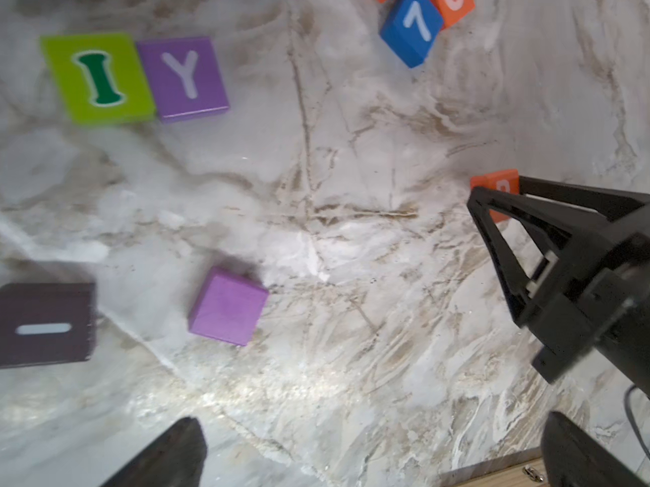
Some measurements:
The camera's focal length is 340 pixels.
With 100mm more along my pointing direction, would I still be short of the cube located at <414, 22>?
Yes.
With 51mm more along my pointing direction, would I still be short of the purple block located at <182, 69>?
Yes.
Check: the purple block located at <182, 69> lies to the left of the end effector?
Yes.
What's the left-right separation from the fingertips to the cube located at <414, 22>?
24mm right.
Up or down, going by the wrist camera, to point the end effector at the purple block located at <182, 69>?
Up.
For the gripper to line up with the cube located at <414, 22>, what vertical move in the end effector's frame is needed?
104mm up.
